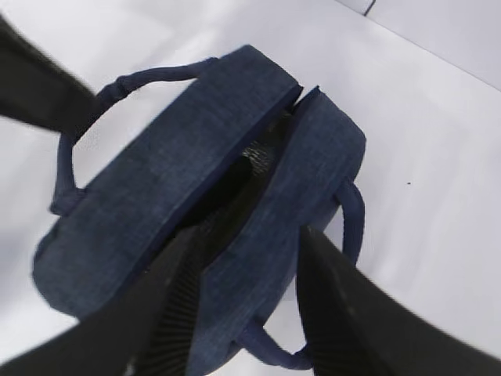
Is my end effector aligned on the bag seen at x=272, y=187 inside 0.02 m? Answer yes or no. no
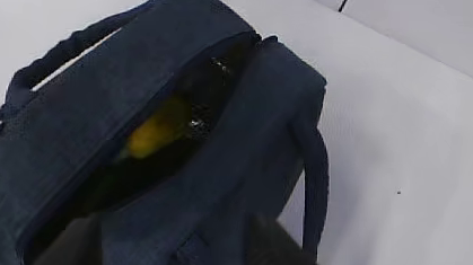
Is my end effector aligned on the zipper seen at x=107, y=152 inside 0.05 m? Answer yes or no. no
